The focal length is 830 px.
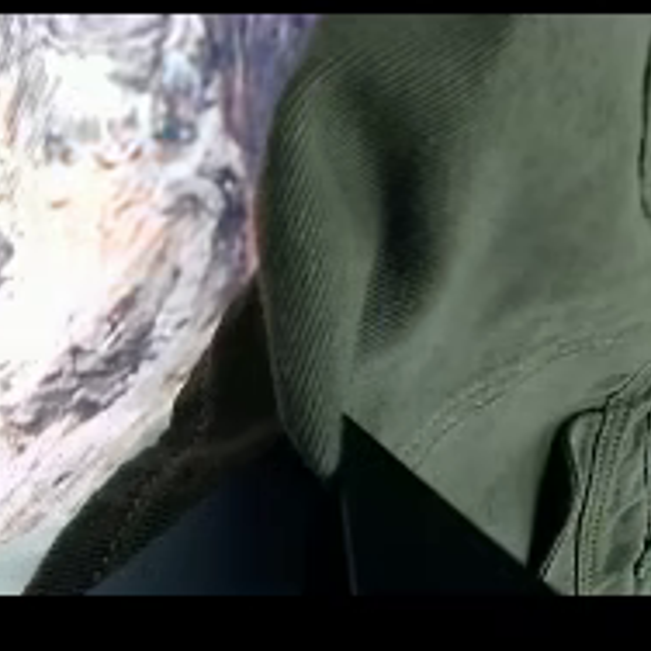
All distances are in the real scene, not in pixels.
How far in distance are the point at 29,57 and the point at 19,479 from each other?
96 millimetres

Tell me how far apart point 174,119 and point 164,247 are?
30 mm

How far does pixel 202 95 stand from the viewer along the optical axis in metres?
0.18

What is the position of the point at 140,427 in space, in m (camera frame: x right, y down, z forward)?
(-0.047, 0.026, 0.208)

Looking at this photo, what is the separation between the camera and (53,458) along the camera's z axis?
197mm

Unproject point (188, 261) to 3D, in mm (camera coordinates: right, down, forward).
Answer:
(-33, -15, 198)

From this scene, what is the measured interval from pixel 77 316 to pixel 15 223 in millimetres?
27

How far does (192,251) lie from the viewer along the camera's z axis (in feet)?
0.65

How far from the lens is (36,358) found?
7.26 inches

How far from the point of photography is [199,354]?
0.691ft

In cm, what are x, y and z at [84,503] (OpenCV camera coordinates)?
(-6.0, 4.5, 20.6)

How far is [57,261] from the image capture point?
0.18 metres

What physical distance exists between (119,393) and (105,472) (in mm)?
22

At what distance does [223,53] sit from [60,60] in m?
0.04

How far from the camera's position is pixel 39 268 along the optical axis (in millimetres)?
176

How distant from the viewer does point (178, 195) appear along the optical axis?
18.9 cm

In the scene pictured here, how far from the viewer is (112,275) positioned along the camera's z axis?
188 millimetres

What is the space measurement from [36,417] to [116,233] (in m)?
0.05
